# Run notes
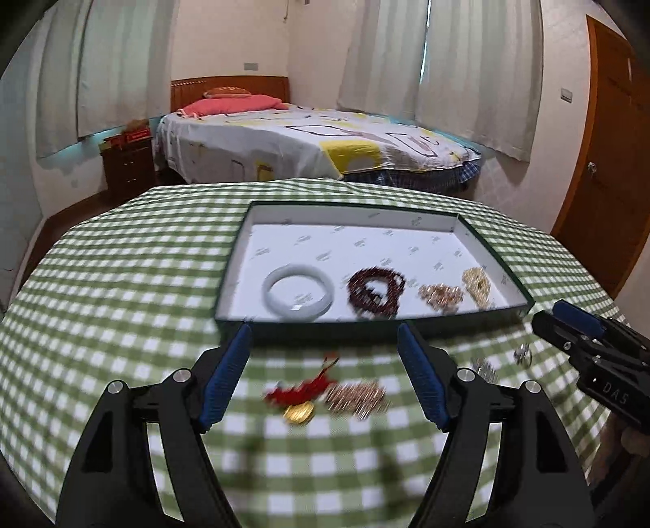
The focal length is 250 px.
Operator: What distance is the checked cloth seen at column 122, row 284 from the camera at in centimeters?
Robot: The checked cloth seen at column 122, row 284 sits about 22 cm away.
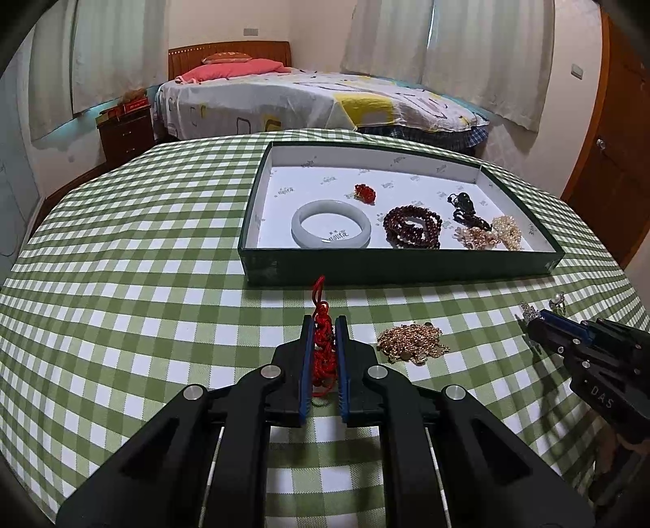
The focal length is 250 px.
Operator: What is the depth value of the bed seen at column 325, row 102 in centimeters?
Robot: I'd estimate 49 cm.
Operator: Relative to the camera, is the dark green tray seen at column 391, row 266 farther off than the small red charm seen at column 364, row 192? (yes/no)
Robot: No
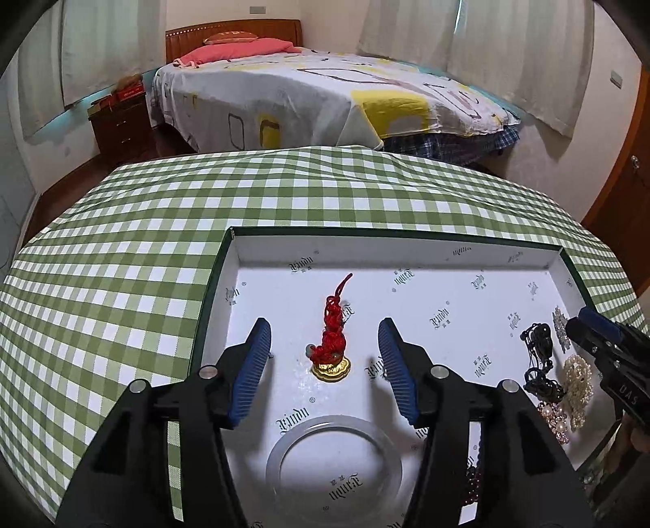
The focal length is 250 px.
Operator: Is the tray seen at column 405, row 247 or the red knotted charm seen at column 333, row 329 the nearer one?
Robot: The red knotted charm is closer.
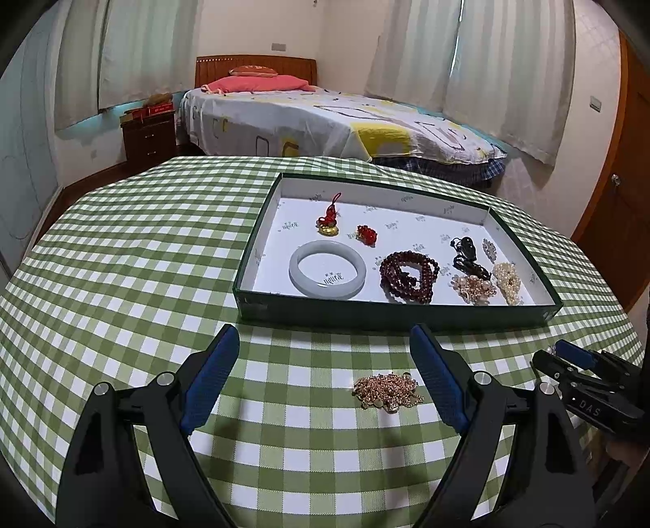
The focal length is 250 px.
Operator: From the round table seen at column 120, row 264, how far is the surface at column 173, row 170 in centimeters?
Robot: Roughly 26 cm in a straight line.
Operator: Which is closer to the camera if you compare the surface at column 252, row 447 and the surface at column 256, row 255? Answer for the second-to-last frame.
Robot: Pretty sure it's the surface at column 252, row 447.
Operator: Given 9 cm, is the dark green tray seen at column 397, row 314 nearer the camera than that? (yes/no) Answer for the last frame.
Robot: No
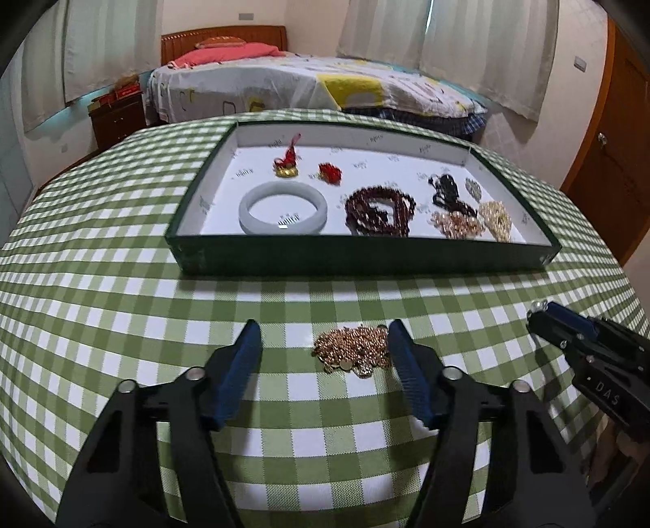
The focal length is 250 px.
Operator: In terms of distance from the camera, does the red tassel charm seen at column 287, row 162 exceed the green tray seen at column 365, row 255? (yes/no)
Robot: Yes
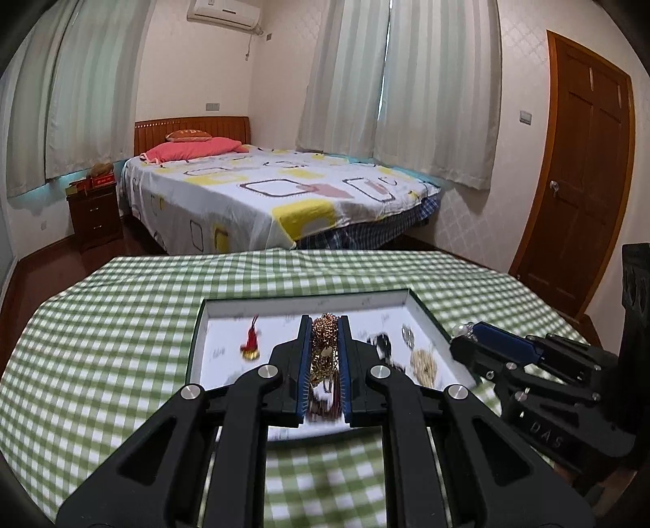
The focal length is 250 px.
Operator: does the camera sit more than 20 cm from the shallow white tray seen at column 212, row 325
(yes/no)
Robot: Yes
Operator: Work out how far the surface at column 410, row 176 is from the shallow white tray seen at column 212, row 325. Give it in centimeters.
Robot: Estimated: 168 cm.
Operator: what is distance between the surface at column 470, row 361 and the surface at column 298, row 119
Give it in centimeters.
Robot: Roughly 251 cm in a straight line.
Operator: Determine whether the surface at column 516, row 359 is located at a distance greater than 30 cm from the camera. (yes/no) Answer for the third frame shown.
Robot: No
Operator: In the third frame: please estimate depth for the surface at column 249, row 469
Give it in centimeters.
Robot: Somewhere near 9 cm.
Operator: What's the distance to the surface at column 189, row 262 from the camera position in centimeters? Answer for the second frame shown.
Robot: The depth is 18 cm.
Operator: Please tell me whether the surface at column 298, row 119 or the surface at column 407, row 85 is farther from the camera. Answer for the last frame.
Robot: The surface at column 298, row 119, it's more distant.
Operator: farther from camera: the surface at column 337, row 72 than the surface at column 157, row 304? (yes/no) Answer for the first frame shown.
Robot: Yes
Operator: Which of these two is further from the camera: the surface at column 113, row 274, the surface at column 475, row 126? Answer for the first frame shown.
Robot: The surface at column 475, row 126 is further away.
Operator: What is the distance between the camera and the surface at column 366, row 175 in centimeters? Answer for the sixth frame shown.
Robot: The surface at column 366, row 175 sits about 133 cm away.
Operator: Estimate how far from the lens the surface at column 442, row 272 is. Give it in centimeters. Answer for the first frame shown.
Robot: That's 30 cm.
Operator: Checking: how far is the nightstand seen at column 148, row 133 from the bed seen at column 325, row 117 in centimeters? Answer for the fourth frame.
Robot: About 172 cm, straight-line.
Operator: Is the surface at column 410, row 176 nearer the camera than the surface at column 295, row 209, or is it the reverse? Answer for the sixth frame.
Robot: Pretty sure it's the surface at column 295, row 209.
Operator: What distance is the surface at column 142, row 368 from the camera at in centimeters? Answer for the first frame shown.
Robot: 15 cm from the camera.
